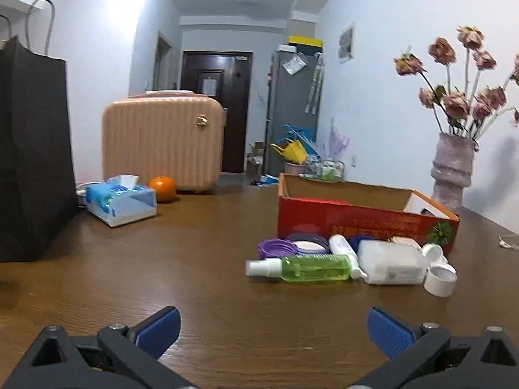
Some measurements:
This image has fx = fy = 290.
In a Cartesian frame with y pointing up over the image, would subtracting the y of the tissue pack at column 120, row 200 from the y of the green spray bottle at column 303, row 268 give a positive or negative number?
negative

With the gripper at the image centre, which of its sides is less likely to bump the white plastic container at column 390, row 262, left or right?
left

